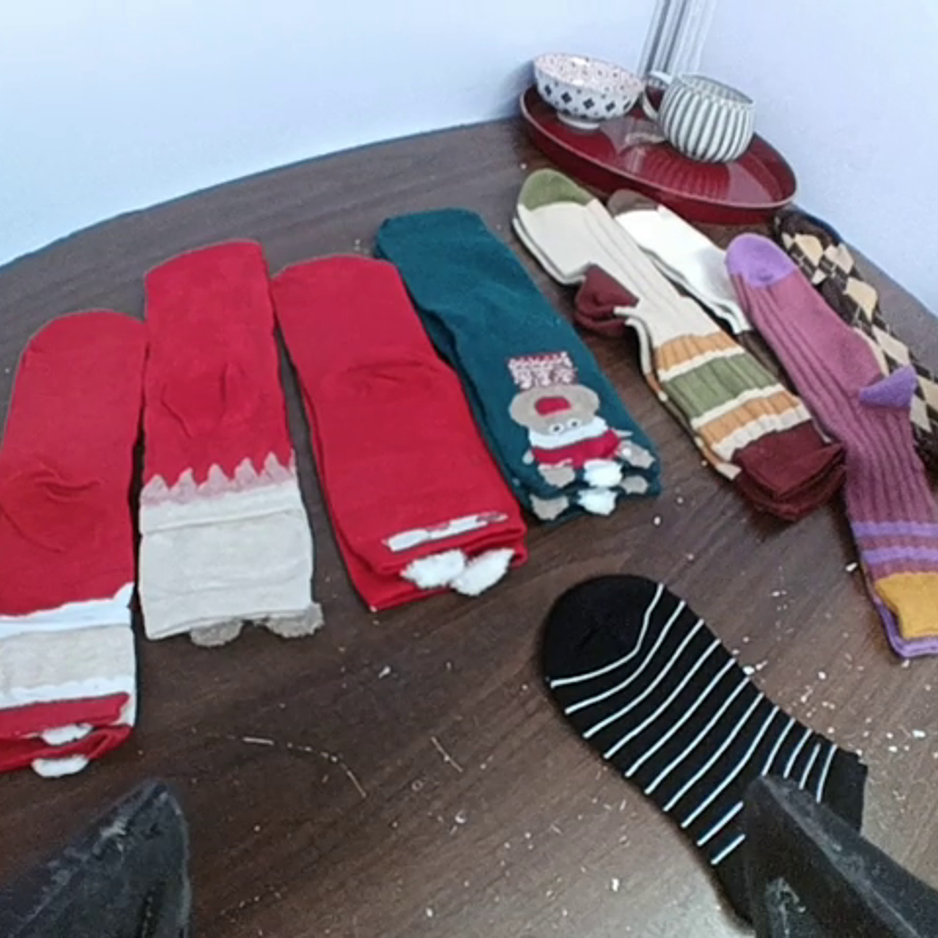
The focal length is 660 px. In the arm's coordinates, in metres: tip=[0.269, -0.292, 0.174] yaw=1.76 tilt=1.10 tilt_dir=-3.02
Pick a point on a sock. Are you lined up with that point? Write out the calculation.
Sock: at (643, 682)
Where the gripper would land, going straight down: (417, 884)
Gap right in the image ≈ 0.097 m
Gap up in the image ≈ 0.086 m
Image right, in the arm's axes = (cos(yaw), sin(yaw)) = (cos(1.76), sin(1.76)) = (-0.188, 0.982)
Image up, in the arm's axes = (-sin(yaw), cos(yaw)) = (-0.982, -0.188)
Move = gap right * image right + gap up * image up = 0.097 * (-0.188, 0.982) + 0.086 * (-0.982, -0.188) = (-0.103, 0.079) m
Goal = tip + move = (0.269, -0.292) + (-0.103, 0.079) = (0.166, -0.213) m
Length of the move = sqrt((-0.103)^2 + 0.079^2) = 0.130 m
Lined up (within 0.02 m)? 0.130 >= 0.02, so no
